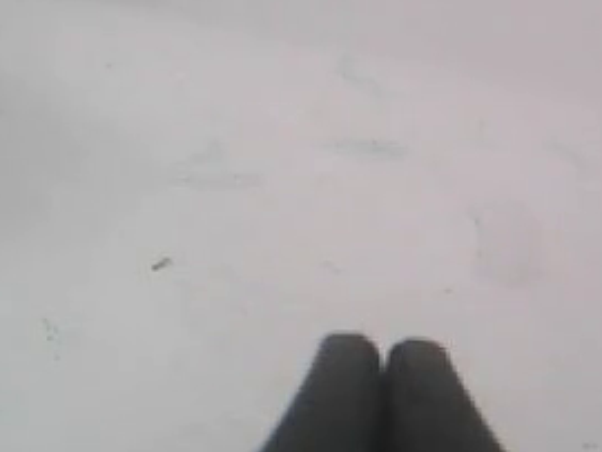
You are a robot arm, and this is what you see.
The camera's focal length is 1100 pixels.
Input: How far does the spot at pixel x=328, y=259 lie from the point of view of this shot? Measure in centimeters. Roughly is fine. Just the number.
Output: 38
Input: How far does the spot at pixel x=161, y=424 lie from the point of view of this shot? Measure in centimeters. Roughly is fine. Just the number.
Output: 32
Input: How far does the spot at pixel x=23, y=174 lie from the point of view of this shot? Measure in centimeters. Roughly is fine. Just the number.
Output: 38
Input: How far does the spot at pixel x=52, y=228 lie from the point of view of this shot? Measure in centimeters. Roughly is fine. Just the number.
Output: 36
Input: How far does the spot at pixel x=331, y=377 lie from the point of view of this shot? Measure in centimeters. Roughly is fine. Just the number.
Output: 11
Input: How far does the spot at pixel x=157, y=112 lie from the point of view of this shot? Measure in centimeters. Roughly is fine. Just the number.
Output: 42
